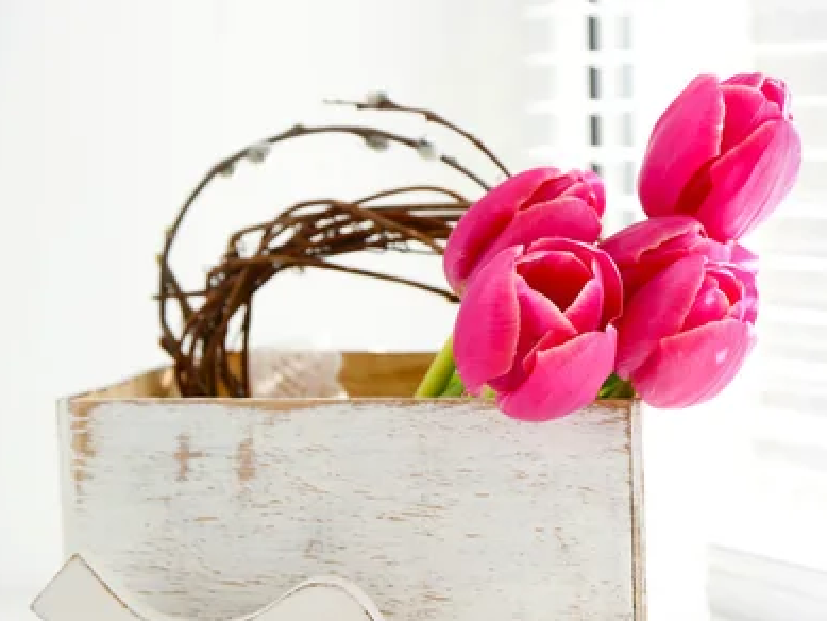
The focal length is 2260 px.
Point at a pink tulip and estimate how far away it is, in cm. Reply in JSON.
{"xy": [541, 328], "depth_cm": 67.8}
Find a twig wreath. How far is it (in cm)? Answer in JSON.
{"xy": [302, 247], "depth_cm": 80.0}
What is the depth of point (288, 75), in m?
1.07
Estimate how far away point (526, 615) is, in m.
0.74
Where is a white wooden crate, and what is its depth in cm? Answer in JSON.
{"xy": [404, 534], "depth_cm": 74.3}
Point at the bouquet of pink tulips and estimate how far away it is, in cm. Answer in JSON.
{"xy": [626, 279], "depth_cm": 71.2}
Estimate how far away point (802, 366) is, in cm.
94.1
